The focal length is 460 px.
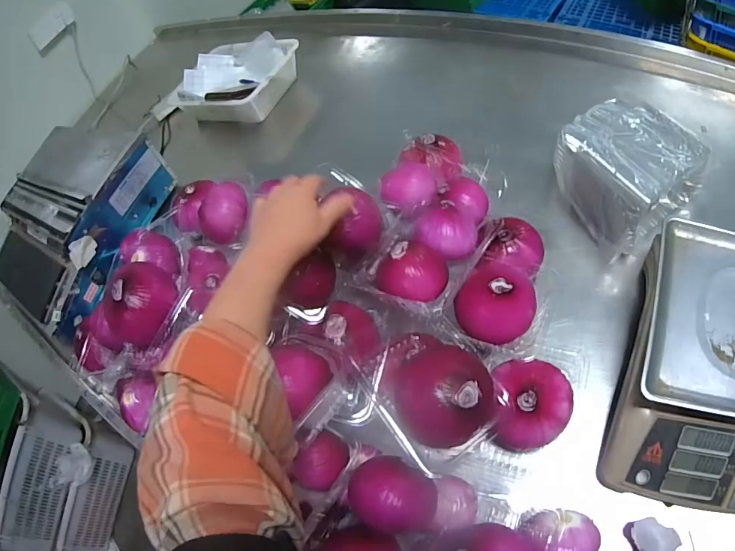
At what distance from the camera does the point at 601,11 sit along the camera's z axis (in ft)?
6.200

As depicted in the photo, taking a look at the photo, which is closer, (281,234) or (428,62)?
(281,234)

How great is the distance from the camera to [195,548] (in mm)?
243

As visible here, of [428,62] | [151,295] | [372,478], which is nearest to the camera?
[372,478]

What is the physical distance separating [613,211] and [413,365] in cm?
33.8

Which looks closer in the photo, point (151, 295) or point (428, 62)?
point (151, 295)

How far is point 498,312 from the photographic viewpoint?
1.670 ft

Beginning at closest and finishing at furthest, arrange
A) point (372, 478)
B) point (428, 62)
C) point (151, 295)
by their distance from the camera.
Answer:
1. point (372, 478)
2. point (151, 295)
3. point (428, 62)

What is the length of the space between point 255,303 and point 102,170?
2.288 ft

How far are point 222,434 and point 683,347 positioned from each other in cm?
46.4

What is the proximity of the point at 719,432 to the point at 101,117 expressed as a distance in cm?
175.2

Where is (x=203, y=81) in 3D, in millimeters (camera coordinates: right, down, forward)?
(-435, -483, 1055)

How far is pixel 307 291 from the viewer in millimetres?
508

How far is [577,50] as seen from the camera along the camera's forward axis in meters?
0.831

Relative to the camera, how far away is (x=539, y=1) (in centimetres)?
205.0

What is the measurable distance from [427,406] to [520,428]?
0.121m

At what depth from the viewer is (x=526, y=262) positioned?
0.563 meters

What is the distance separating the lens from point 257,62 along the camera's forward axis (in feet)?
3.445

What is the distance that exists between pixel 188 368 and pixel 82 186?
74.0cm

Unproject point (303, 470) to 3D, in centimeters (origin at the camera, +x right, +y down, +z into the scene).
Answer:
(-7.2, 20.4, 45.2)

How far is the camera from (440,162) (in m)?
0.684

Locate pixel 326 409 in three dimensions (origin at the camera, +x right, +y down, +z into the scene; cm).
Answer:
(-4.5, 13.7, 45.9)

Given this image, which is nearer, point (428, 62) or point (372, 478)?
point (372, 478)
